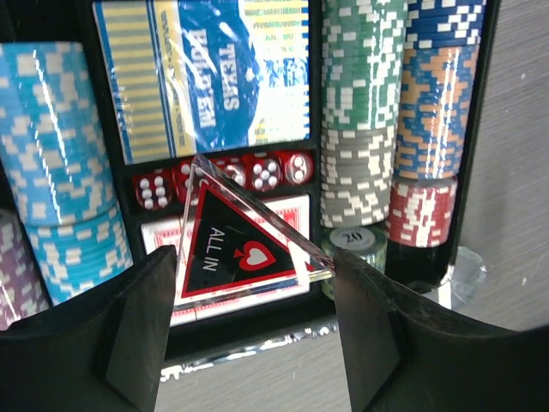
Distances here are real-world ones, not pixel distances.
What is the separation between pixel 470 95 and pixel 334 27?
0.083 m

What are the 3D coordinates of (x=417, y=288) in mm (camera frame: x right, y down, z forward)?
(95, 55, 251)

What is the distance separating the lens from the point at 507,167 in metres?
0.289

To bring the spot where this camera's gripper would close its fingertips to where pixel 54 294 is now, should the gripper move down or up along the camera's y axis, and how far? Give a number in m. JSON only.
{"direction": "down", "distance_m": 0.021}

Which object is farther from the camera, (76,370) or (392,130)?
(392,130)

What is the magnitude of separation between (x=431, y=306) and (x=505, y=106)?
0.238 meters

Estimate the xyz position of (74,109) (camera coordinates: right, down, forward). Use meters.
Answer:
(-0.076, -0.037, 0.136)

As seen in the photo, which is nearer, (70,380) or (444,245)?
(70,380)

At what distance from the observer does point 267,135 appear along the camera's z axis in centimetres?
18.2

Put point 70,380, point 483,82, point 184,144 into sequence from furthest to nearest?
point 483,82
point 184,144
point 70,380

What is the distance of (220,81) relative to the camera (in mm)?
165

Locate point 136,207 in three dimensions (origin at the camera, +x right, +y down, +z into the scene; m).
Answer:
(-0.067, 0.001, 0.177)

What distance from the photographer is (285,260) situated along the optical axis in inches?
5.69

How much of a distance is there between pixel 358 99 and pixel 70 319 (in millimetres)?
148

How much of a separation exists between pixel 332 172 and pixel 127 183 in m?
0.102

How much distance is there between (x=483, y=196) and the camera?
11.51 inches

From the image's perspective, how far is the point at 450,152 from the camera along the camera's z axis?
20.1 cm

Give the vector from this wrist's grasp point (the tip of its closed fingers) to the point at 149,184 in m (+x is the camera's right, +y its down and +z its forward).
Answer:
(-0.050, -0.029, 0.024)

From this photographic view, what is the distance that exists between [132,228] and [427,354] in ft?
0.490

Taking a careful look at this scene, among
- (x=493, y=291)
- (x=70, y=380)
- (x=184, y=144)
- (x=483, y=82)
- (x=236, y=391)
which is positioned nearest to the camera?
(x=70, y=380)

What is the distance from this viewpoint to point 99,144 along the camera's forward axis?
15.0cm

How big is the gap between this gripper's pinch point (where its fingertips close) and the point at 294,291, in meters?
0.090

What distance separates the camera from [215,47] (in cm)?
15.9

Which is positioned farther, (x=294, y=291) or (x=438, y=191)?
(x=294, y=291)

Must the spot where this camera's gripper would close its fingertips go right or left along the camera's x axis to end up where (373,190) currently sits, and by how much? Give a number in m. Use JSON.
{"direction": "right", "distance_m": 0.060}

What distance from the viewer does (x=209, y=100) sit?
16.6cm

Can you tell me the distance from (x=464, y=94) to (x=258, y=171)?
111 mm
